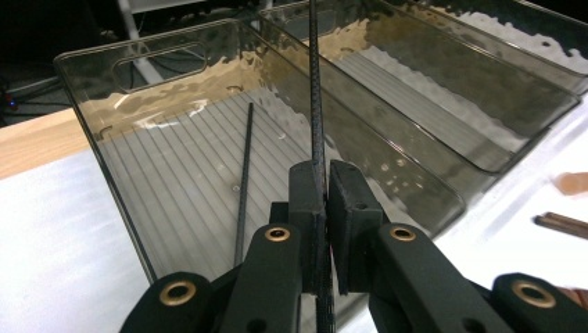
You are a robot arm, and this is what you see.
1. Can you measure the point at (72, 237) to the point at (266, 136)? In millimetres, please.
173 mm
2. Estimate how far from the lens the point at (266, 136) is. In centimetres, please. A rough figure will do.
29 cm
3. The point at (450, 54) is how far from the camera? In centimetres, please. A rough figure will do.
32 cm
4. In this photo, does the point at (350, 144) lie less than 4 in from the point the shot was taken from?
No
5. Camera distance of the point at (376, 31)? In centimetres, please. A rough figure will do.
39 cm
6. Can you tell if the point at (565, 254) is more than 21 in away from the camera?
No
